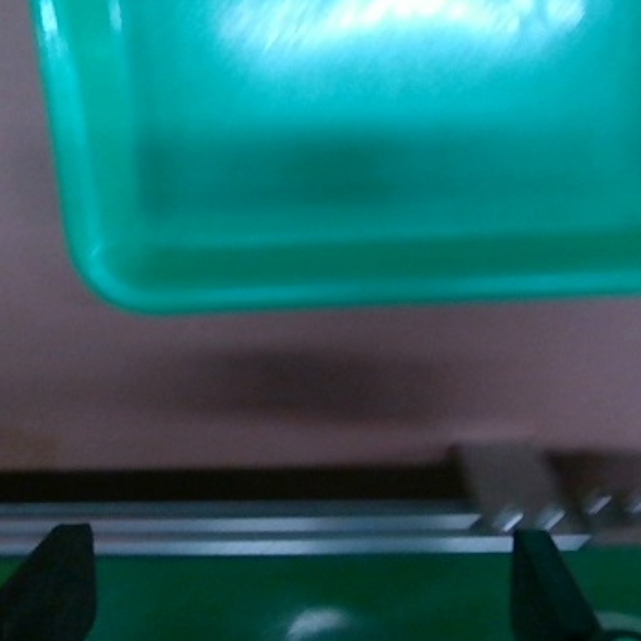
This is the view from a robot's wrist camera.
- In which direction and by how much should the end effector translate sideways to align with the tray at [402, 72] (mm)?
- Around 29 mm right.
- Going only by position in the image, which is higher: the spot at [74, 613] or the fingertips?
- In the image, the fingertips appear higher than the spot at [74, 613].
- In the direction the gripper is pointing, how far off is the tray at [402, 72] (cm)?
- The tray at [402, 72]: 11.9 cm.
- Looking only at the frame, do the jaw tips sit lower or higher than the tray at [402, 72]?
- The jaw tips are lower in the frame.
